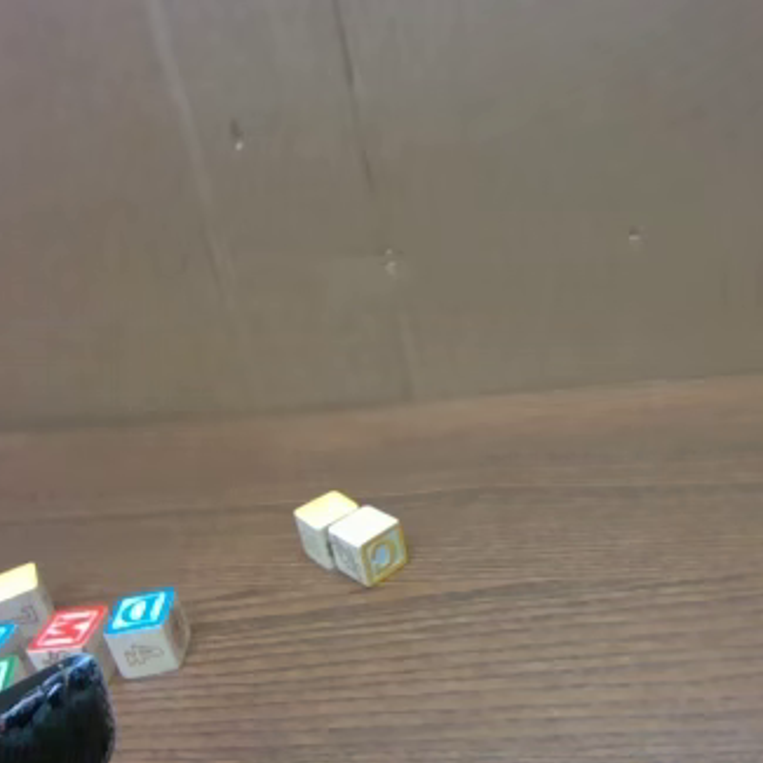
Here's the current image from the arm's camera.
Would a person carrying the small red-framed wooden cube seen at 69,637 over to the whitish block seen at 367,536 have to move it toward the right or the left side of the photo?
Answer: right
Looking at the gripper camera image, is the whitish block seen at 367,536 narrower than 7 centimetres? Write 1 for yes and 0 for no.
Answer: 1
